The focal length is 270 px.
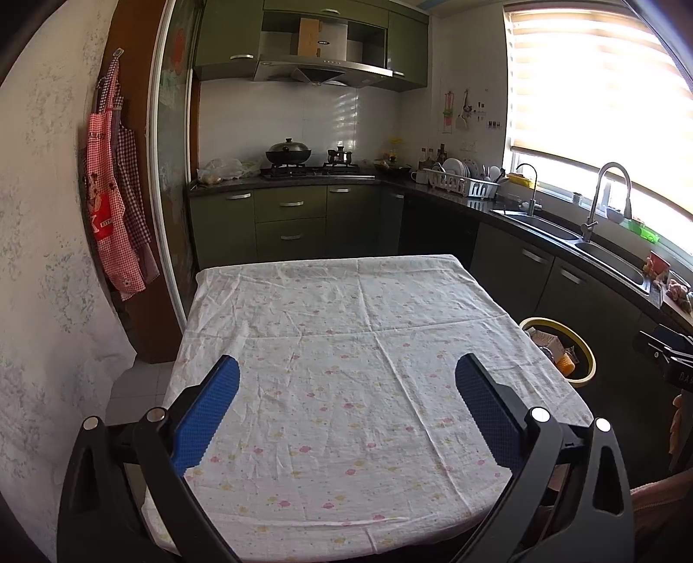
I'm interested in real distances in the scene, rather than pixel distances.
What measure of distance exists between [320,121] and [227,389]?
217.6 cm

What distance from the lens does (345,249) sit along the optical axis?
6.007 ft

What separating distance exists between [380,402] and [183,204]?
1.491 meters

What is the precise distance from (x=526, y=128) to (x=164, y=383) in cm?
248.1

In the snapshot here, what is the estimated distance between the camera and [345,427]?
0.875ft

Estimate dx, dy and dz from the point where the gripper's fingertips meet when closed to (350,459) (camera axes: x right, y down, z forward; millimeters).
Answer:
(6, 142, 100)

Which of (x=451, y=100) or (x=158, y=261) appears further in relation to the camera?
(x=451, y=100)

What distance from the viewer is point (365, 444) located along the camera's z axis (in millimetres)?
248

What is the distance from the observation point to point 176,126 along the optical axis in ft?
3.378

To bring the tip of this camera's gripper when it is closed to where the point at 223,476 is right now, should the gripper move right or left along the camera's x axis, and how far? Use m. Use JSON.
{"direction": "left", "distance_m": 0.121}

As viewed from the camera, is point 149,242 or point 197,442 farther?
point 149,242

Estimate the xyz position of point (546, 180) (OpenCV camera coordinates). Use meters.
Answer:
(1.184, -0.618, 1.139)

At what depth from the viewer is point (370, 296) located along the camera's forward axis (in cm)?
51.2

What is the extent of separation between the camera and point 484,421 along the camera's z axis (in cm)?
7.8

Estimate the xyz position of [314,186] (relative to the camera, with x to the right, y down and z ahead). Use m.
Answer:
(-0.183, -0.613, 1.569)

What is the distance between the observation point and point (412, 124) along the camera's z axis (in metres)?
1.884

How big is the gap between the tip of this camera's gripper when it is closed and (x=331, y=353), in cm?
25.0

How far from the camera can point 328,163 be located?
1.799 metres

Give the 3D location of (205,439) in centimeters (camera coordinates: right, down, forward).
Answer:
(-4.9, 5.4, 7.4)

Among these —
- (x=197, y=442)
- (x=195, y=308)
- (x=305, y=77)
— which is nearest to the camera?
(x=197, y=442)

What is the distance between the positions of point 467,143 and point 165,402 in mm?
2036

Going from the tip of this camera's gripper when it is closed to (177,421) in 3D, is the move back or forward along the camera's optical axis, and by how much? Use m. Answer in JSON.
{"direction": "back", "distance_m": 0.067}

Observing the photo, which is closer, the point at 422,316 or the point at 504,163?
the point at 422,316

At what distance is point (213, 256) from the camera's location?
1510 mm

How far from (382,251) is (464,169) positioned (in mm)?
816

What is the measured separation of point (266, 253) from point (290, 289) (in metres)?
1.201

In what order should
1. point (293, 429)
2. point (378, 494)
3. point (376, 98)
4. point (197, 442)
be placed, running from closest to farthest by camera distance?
point (197, 442) < point (378, 494) < point (293, 429) < point (376, 98)
